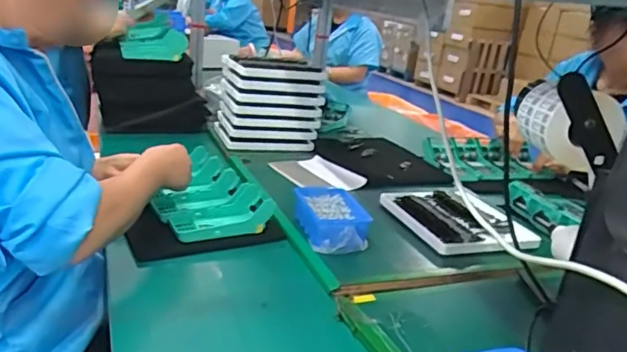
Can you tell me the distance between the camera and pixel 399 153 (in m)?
1.356

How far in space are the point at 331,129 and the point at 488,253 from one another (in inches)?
30.85

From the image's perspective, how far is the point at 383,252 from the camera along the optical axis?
0.895 m

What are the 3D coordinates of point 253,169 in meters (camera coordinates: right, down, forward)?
(-0.143, -0.016, 1.256)

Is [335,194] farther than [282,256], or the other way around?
[335,194]

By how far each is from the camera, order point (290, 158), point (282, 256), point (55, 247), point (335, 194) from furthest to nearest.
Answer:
point (290, 158), point (335, 194), point (282, 256), point (55, 247)

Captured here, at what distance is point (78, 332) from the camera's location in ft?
2.482

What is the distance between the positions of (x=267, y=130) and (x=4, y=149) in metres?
0.785

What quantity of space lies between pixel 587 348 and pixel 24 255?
588 millimetres

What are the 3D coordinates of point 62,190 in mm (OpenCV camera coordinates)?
(-292, 16, 608)

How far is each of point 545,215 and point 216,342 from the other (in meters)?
0.668

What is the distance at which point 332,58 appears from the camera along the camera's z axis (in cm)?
269.5

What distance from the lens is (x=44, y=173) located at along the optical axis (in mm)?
611

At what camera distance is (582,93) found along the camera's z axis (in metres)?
0.631

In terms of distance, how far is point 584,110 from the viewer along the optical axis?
639 millimetres

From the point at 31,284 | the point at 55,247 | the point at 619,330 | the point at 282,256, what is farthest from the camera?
the point at 282,256

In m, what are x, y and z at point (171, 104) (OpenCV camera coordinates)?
(-0.377, -0.191, 1.405)

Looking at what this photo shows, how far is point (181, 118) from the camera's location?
1452mm

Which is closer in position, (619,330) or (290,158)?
(619,330)

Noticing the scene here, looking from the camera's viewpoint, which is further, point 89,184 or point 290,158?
point 290,158

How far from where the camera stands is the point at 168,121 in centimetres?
144.7

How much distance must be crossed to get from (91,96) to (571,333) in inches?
53.08

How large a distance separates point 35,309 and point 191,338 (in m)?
0.228
